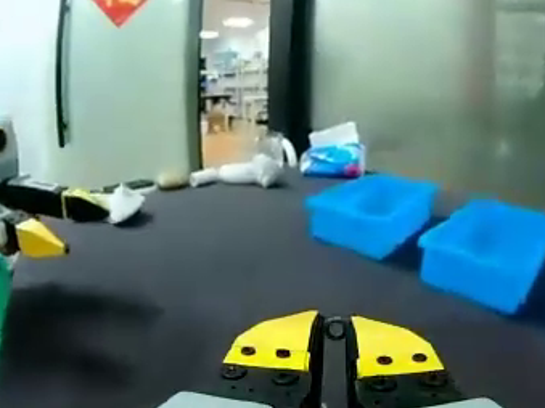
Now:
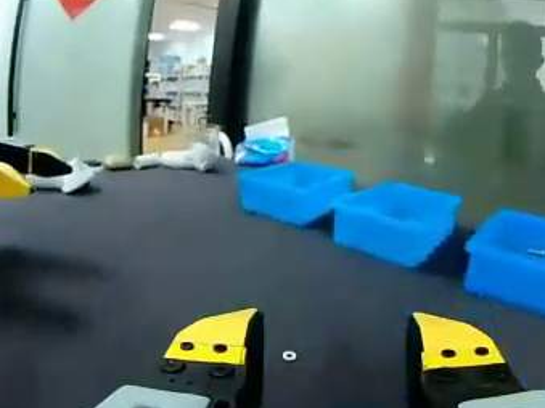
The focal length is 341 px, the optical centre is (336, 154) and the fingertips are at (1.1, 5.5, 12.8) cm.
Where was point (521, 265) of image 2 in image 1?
out of view
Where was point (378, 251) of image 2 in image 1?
[472, 293]
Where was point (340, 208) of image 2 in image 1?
[428, 246]
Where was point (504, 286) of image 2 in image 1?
out of view
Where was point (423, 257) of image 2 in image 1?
[521, 300]
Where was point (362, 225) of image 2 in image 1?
[454, 266]
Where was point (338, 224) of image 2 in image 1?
[426, 263]
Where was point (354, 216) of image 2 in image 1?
[445, 255]
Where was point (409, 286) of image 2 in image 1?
[509, 340]
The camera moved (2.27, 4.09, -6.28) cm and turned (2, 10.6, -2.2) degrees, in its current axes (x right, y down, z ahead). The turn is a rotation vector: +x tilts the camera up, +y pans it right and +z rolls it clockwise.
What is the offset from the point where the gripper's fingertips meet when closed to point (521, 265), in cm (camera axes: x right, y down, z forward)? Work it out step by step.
Same point in image 1: out of view, so can't triangulate
Estimated depth ~ 26.3 cm
Right of the camera ~ 16.7 cm
Down from the camera ~ 10.1 cm
Offset = (right, down, depth) - fingertips = (16.7, 10.1, 26.3) - (1.1, 5.5, 12.8) = (15.6, 4.6, 13.5) cm
If I closed now, would that point be between the fingertips? no
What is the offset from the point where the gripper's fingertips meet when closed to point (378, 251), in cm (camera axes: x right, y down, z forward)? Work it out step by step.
Same point in image 1: (472, 293)
Lens distortion: too large to triangulate
Estimated depth ~ 36.6 cm
Right of the camera ~ 4.6 cm
Down from the camera ~ 10.8 cm
Offset = (right, down, depth) - fingertips = (4.6, 10.8, 36.6) - (1.1, 5.5, 12.8) = (3.5, 5.3, 23.8) cm
If I closed now, would that point be between the fingertips? no
